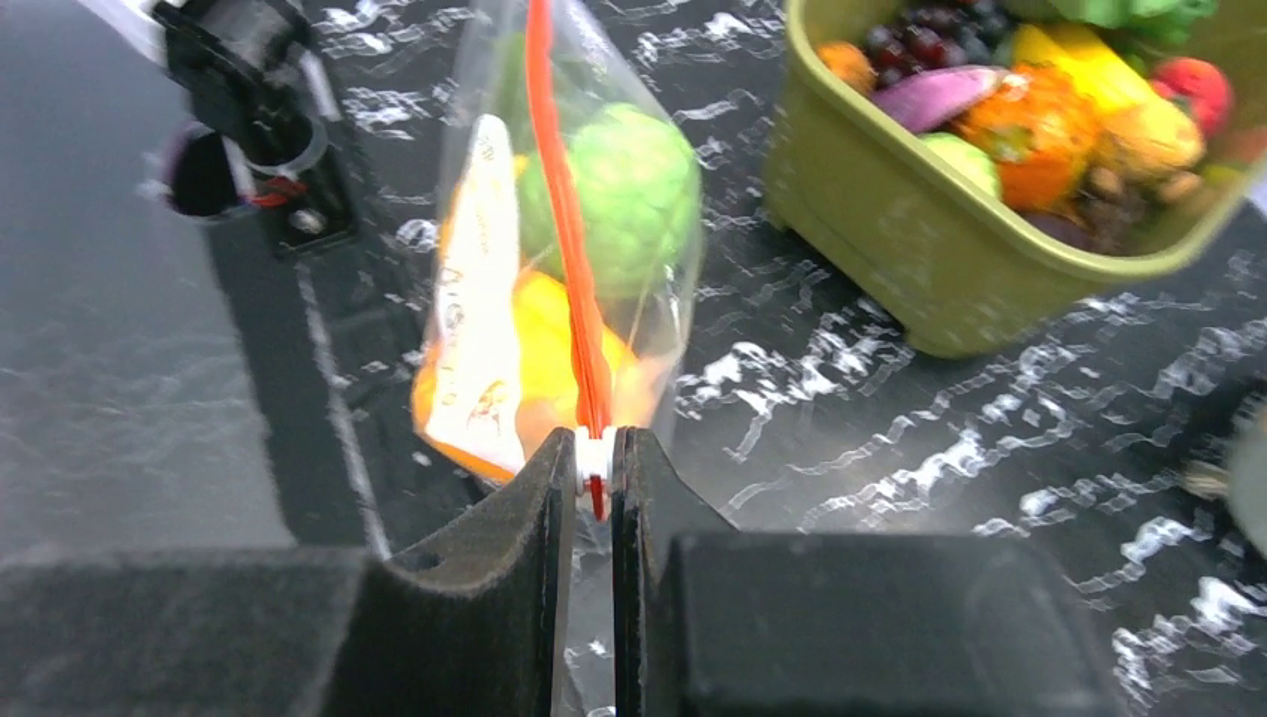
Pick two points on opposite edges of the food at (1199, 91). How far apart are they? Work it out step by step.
True size ≈ 6.2 cm
Opposite edges: (1167, 61), (1227, 117)
Size in pixels = √((1227 − 1167)² + (117 − 61)²) = 82 px
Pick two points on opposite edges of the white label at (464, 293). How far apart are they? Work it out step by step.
True size ≈ 2.2 cm
Opposite edges: (435, 294), (511, 293)
Size in pixels = √((511 − 435)² + (294 − 293)²) = 76 px
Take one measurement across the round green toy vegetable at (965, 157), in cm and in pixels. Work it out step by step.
True size ≈ 5.4 cm
Opposite edges: (935, 133), (1001, 185)
Size in pixels = √((1001 − 935)² + (185 − 133)²) = 84 px
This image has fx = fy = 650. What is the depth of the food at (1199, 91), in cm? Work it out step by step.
Distance from the camera = focal length × true size / size in pixels = 650 × 6.2 / 82 = 49.1 cm
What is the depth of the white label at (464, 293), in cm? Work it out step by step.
Distance from the camera = focal length × true size / size in pixels = 650 × 2.2 / 76 = 18.8 cm
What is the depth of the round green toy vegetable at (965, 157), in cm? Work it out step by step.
Distance from the camera = focal length × true size / size in pixels = 650 × 5.4 / 84 = 41.8 cm
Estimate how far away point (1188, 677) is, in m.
0.415
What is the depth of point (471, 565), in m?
0.071
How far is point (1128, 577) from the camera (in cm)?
43.7
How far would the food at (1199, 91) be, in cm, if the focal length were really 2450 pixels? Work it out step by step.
Distance from the camera = focal length × true size / size in pixels = 2450 × 6.2 / 82 = 185.2 cm
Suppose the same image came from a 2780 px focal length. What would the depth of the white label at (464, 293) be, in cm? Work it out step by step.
Distance from the camera = focal length × true size / size in pixels = 2780 × 2.2 / 76 = 80.5 cm
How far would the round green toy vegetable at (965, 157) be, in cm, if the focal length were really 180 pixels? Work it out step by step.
Distance from the camera = focal length × true size / size in pixels = 180 × 5.4 / 84 = 11.6 cm
